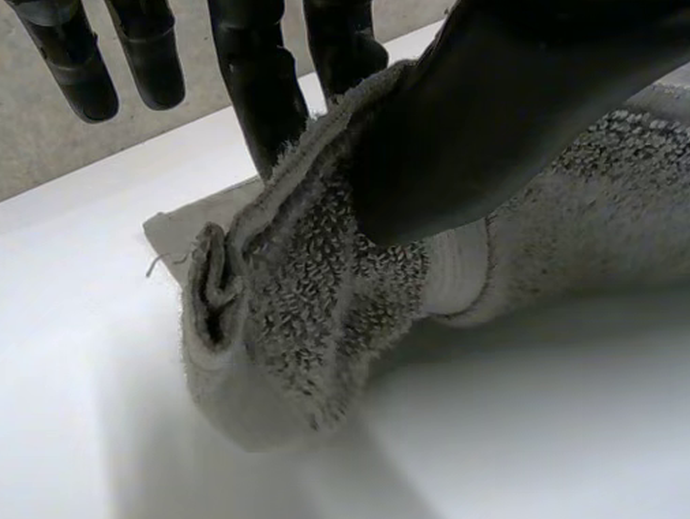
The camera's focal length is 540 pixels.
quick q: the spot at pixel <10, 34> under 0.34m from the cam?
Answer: No.
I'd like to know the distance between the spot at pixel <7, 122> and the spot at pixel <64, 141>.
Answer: Approximately 0.062m.
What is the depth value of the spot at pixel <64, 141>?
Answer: Approximately 0.625m.
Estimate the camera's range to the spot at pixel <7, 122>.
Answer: Approximately 0.589m.
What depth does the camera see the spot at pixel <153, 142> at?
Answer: Approximately 0.651m.
